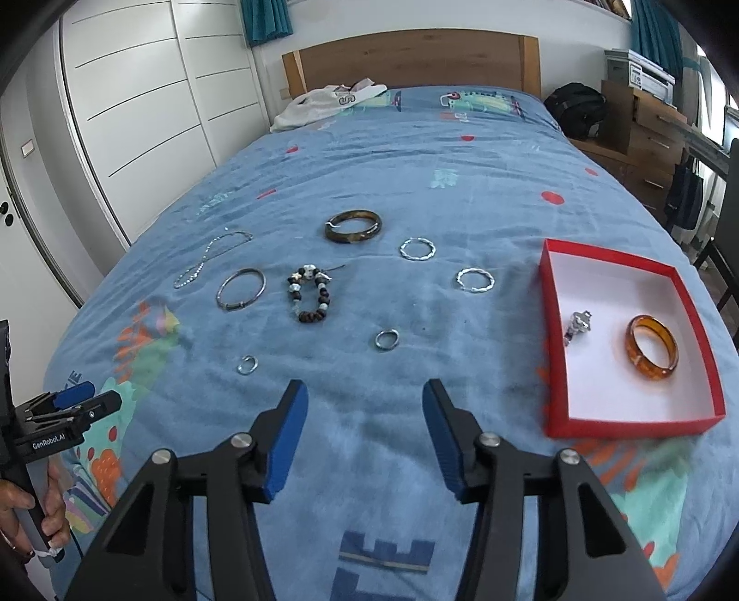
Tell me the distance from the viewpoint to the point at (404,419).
~7.6 inches
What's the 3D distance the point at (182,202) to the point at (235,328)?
~27.0 inches
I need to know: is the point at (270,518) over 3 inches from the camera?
yes
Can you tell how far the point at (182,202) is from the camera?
~27.5 inches
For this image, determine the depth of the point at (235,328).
~11.4 inches
